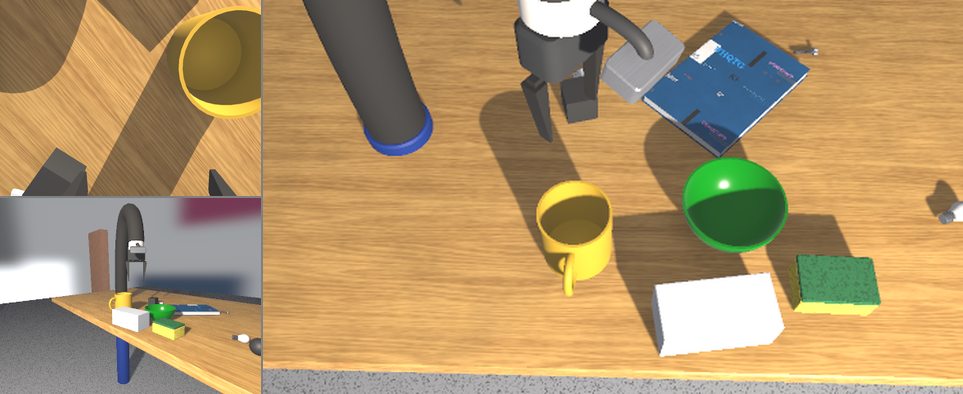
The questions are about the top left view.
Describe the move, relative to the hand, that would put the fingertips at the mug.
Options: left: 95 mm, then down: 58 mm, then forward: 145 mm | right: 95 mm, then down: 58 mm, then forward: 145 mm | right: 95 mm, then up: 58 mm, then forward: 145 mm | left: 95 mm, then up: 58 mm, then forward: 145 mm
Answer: right: 95 mm, then up: 58 mm, then forward: 145 mm
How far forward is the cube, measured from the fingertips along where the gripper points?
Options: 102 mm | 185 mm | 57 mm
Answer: 102 mm
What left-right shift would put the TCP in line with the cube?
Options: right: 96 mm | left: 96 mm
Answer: left: 96 mm
